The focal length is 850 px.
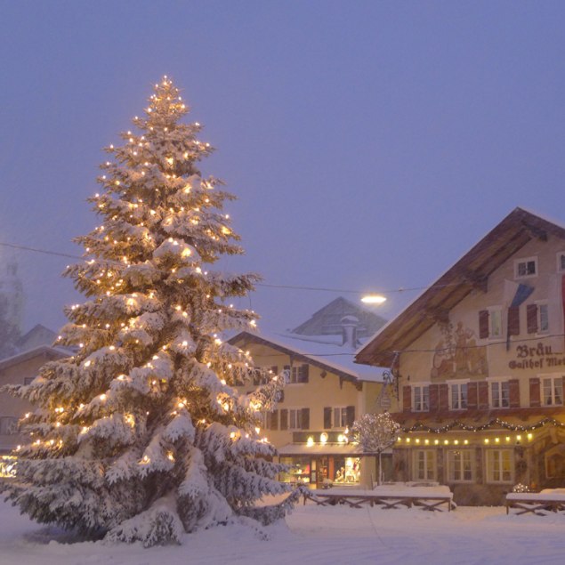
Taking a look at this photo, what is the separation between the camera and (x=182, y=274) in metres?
18.7

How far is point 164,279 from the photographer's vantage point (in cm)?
1930

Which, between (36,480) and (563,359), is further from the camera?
(563,359)

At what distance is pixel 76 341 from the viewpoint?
1841 cm

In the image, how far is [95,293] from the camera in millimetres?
19469

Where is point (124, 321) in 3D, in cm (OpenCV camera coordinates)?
(-347, 86, 1867)

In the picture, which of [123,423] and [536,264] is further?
[536,264]

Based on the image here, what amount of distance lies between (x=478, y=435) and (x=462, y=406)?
61.8 inches

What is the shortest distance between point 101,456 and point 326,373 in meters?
28.0

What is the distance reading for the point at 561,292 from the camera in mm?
33750

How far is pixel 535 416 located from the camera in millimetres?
34219

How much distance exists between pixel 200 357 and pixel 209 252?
2586 millimetres

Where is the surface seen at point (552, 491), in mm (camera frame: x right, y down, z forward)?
(9310, 7197, 29359)

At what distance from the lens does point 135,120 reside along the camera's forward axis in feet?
67.5

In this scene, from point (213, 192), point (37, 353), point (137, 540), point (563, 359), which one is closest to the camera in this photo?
point (137, 540)

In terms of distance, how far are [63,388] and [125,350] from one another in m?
1.58

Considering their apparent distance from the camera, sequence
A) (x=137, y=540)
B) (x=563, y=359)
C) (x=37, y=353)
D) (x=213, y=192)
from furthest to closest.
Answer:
(x=37, y=353) → (x=563, y=359) → (x=213, y=192) → (x=137, y=540)

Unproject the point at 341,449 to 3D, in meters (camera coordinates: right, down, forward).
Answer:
(2.93, 8.35, 42.59)

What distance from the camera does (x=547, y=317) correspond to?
34531 mm

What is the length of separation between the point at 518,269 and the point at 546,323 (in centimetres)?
275

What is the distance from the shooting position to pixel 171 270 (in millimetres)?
19297

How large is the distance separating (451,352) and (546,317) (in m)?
4.78

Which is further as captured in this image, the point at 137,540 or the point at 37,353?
the point at 37,353
